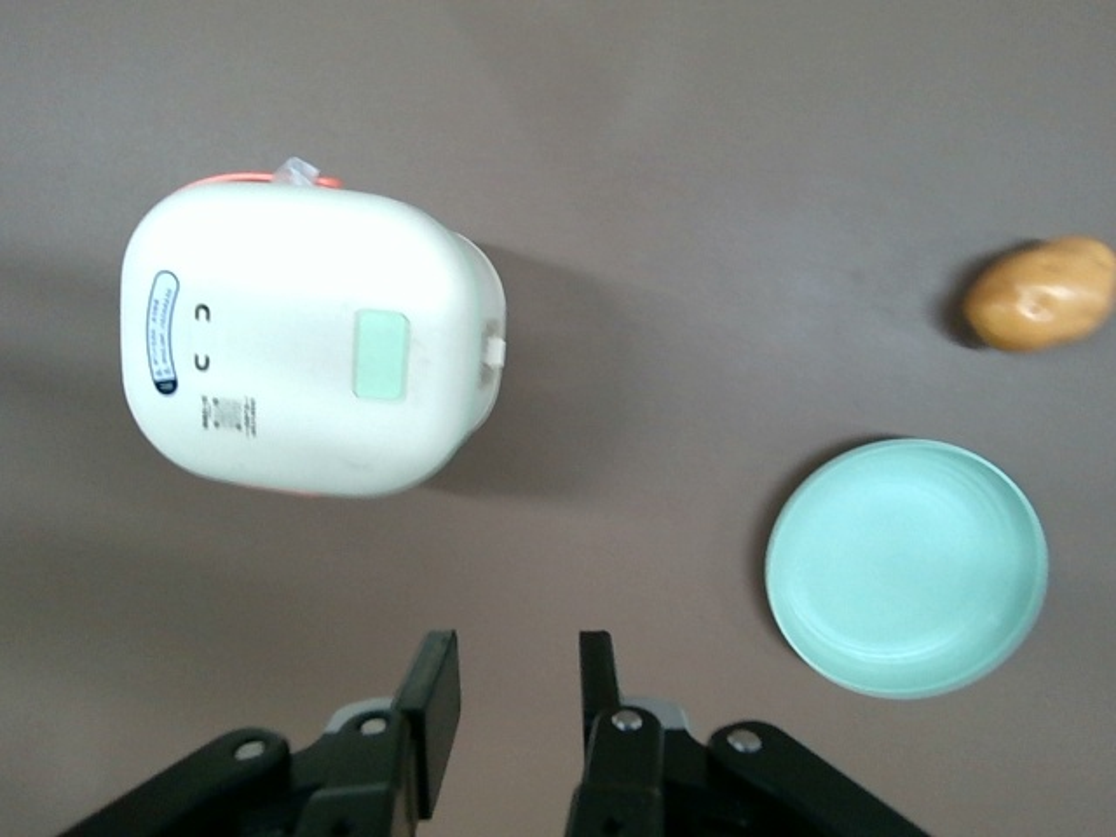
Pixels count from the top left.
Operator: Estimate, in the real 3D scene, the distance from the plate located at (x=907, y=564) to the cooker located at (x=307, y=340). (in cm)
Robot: 45.1
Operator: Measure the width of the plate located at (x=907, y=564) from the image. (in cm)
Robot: 20.4
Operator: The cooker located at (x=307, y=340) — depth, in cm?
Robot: 33.6
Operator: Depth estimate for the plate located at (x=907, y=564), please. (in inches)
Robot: 20.0
